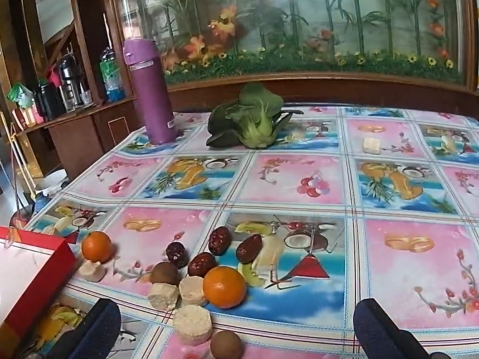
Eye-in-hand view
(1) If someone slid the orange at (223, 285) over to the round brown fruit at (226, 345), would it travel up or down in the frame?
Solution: Down
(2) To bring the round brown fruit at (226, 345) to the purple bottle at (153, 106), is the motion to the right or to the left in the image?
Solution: Left
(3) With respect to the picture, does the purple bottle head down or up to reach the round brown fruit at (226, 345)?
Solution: Down
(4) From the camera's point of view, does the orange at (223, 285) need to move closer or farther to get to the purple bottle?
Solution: Farther
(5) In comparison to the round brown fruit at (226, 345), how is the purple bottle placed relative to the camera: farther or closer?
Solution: Farther
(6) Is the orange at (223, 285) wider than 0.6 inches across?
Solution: Yep
